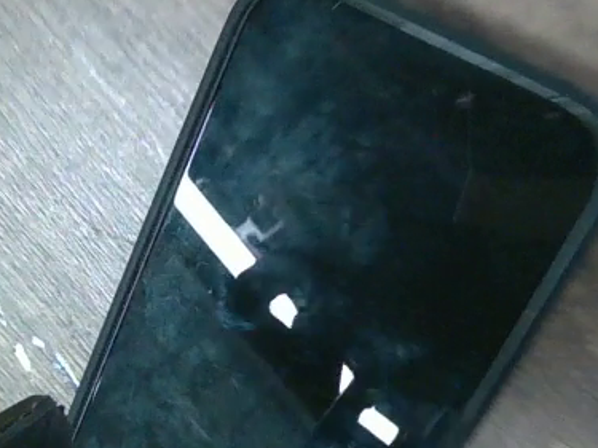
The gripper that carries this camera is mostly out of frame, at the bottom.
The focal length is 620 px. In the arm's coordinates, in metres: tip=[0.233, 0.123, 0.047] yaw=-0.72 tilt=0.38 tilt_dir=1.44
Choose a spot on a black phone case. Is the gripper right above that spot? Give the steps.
Black phone case: pixel (469, 50)
Where the gripper would land: (373, 370)
Offset right in the image ≈ 0.017 m
Offset up in the image ≈ 0.060 m
Image right, in the arm's axes = (cos(yaw), sin(yaw)) = (cos(-0.72), sin(-0.72)) = (0.752, -0.659)
Image up, in the arm's axes = (-sin(yaw), cos(yaw)) = (0.659, 0.752)
Move = offset right · image right + offset up · image up = 0.017 · (0.752, -0.659) + 0.060 · (0.659, 0.752) = (0.052, 0.034) m
Goal = tip + move = (0.233, 0.123) + (0.052, 0.034) = (0.285, 0.157) m
Distance to move = √(0.052² + 0.034²) = 0.062 m
Lined up (within 0.02 m)? 0.062 ≥ 0.02, so no
